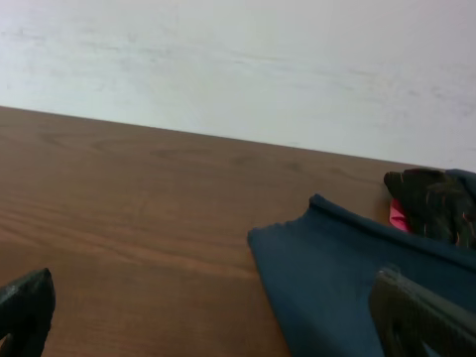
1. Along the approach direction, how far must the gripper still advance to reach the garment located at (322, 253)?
Roughly 21.4 centimeters ahead of the tips.
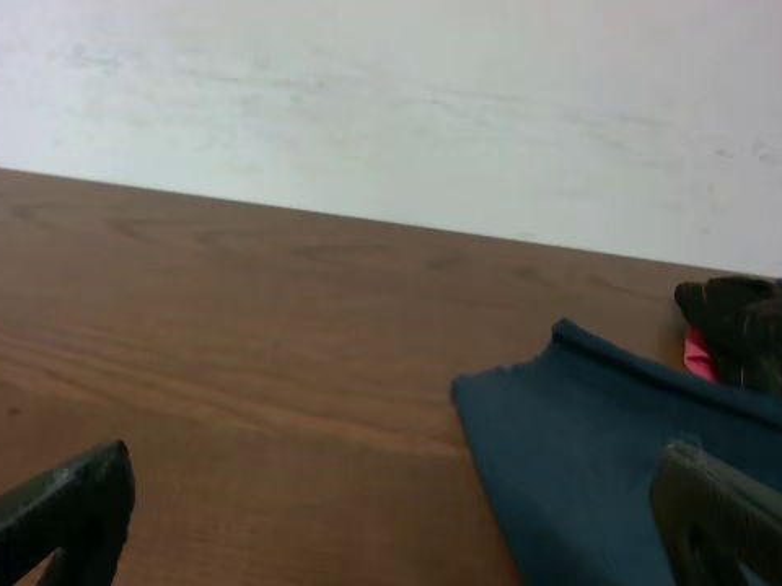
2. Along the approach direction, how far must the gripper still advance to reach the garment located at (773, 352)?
Roughly 26.1 centimeters ahead of the tips.
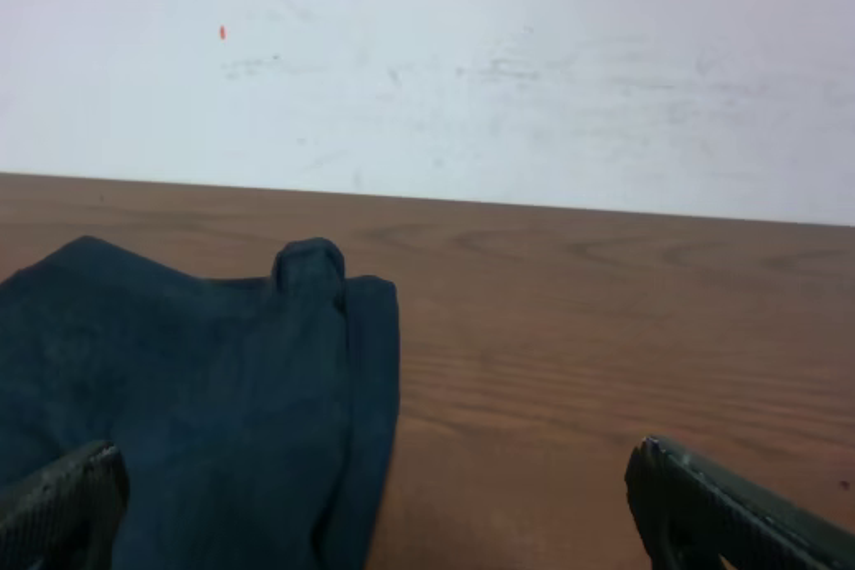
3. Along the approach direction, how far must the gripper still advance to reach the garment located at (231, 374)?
Roughly 18.4 centimeters ahead of the tips.
